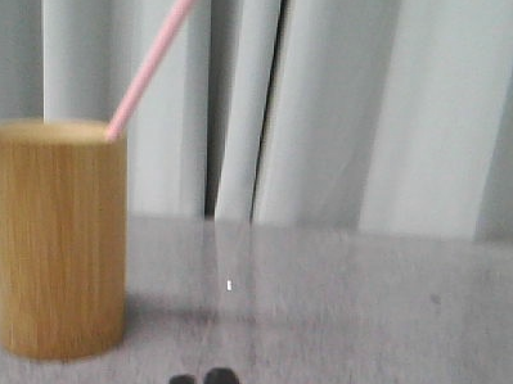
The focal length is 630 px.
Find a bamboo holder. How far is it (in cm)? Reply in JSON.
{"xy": [57, 177], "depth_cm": 33.9}
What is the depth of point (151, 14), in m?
0.66
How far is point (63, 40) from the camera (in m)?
0.67
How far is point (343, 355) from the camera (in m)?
0.40
